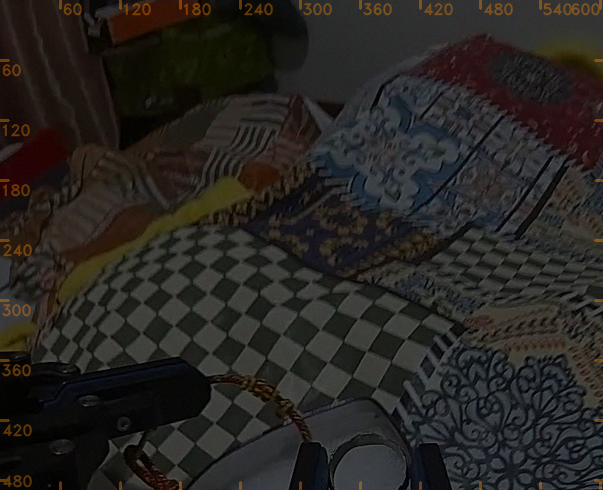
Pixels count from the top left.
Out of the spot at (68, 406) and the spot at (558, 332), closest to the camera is the spot at (68, 406).
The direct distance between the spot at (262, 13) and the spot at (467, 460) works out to one thousand five hundred eighty-three millimetres.
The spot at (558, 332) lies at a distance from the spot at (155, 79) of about one thousand five hundred fifteen millimetres.
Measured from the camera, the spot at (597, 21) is nine hundred ninety-one millimetres away.
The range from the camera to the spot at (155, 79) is one thousand four hundred ninety millimetres.
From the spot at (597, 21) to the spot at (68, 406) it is one thousand three hundred thirty-three millimetres.
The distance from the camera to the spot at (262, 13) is one thousand five hundred one millimetres.
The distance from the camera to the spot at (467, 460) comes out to one hundred ninety-two millimetres.
